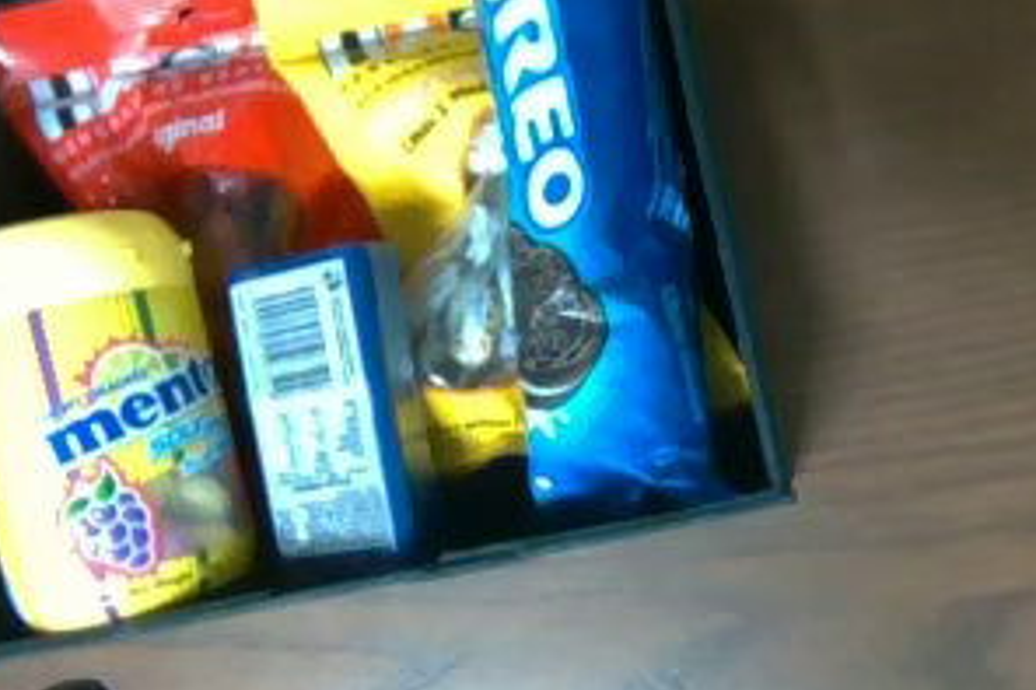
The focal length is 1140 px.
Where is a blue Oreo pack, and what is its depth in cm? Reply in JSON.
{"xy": [596, 176], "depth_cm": 24.7}
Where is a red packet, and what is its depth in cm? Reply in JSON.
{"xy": [145, 99], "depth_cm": 30.2}
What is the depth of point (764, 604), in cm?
31.8
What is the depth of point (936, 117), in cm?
32.8
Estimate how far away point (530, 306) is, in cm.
25.0
